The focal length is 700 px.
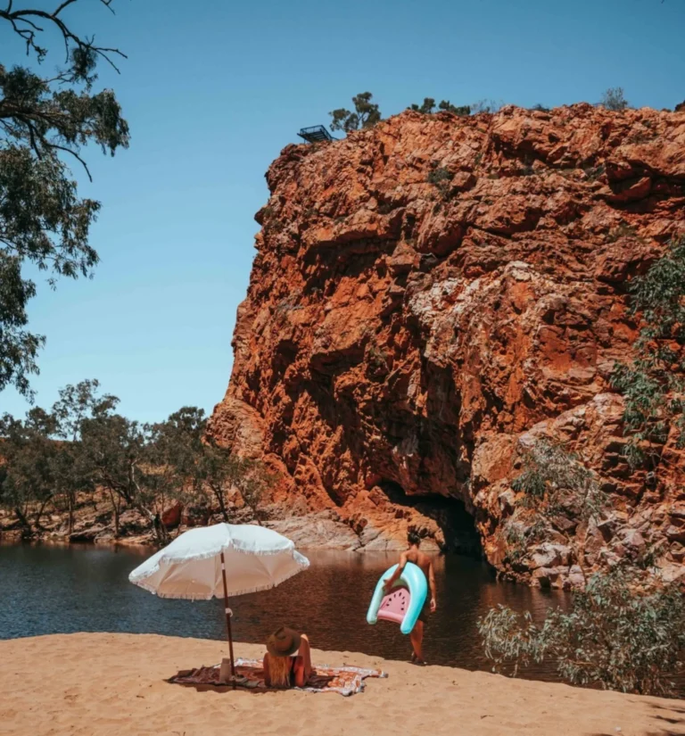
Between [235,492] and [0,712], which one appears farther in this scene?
[235,492]

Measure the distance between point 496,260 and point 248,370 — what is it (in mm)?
30835

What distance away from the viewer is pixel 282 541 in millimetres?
11344

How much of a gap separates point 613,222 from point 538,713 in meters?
30.4

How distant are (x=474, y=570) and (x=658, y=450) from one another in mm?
11303

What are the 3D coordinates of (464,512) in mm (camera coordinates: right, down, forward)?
(8282, 9830, 47594)

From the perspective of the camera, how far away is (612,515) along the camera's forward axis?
25.4m

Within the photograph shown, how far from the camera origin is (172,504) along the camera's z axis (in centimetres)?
5859

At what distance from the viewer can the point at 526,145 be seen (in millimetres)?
39781

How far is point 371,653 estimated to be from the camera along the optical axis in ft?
52.1

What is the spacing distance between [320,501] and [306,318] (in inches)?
556

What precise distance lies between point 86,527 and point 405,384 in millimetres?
36130

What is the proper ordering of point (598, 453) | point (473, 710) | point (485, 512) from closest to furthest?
point (473, 710)
point (598, 453)
point (485, 512)

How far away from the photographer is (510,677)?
12.7 metres

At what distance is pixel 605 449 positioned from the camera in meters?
27.3

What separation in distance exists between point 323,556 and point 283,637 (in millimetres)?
31274

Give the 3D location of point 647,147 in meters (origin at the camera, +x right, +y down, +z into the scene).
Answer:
(14.80, -10.71, 34.00)

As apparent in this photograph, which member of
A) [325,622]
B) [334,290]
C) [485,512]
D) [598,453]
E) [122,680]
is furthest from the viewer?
[334,290]

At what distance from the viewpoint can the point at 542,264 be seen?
114 feet

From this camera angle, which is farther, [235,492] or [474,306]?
[235,492]

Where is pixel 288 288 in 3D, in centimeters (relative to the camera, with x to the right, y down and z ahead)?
(-450, -663, 5841)

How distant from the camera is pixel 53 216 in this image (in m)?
14.4

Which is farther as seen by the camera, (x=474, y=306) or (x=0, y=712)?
(x=474, y=306)
